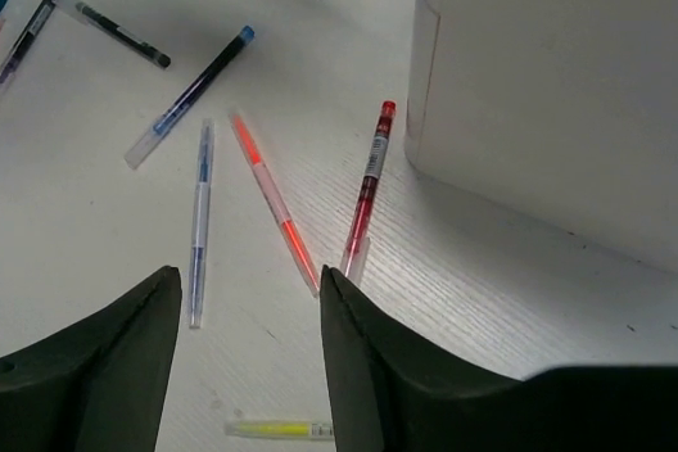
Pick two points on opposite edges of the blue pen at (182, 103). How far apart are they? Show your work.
Actual size ≈ 14.2 cm
Edges: (129, 163), (250, 29)
Apparent size = sqrt((250 - 129)^2 + (163 - 29)^2) = 181 px
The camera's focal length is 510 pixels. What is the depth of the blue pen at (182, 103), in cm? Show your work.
Depth = focal length * actual size / apparent size = 510 * 14.2 / 181 = 40.0 cm
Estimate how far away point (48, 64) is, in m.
0.435
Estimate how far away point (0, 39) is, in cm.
45.7
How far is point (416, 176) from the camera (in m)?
0.337
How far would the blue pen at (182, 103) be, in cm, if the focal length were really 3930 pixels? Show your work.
Depth = focal length * actual size / apparent size = 3930 * 14.2 / 181 = 308.3 cm
